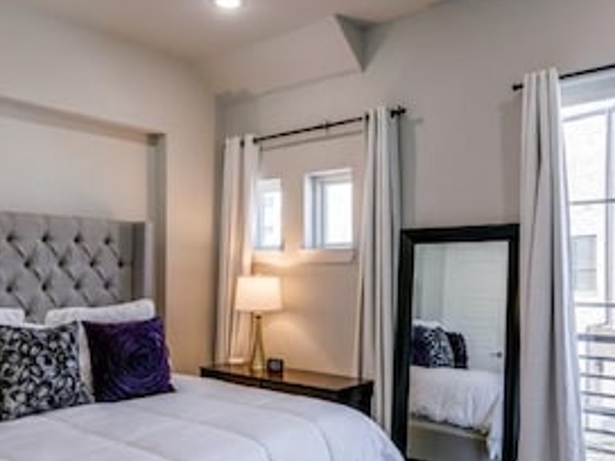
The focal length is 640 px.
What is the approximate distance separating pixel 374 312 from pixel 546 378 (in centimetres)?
109

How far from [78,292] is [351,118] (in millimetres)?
2091

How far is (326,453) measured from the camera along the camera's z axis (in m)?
2.45

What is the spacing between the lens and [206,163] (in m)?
4.87

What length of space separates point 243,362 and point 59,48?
2.38 metres

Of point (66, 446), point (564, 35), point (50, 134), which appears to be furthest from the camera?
point (50, 134)

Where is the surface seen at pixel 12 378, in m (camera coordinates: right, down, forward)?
(-1.27, 0.64, 2.64)

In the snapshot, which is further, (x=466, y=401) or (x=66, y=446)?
(x=466, y=401)

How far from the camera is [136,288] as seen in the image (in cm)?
427

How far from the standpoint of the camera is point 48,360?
2.80 meters

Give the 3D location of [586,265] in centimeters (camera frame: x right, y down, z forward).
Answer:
(147, 20, 339)

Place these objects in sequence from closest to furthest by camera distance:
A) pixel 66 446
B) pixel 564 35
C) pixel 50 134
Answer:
1. pixel 66 446
2. pixel 564 35
3. pixel 50 134

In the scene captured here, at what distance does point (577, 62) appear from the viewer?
133 inches

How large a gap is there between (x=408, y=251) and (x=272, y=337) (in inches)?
50.0

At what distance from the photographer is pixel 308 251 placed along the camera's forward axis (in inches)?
174

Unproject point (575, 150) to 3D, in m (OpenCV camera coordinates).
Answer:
(1.44, -0.42, 3.50)

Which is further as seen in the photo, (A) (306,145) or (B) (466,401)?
(A) (306,145)

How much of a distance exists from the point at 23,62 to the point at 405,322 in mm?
2736

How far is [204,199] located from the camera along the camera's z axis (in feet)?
15.9

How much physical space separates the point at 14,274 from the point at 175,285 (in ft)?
4.04

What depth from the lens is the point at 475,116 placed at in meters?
3.73

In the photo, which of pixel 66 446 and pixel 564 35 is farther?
pixel 564 35

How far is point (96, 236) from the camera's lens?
4.06 meters
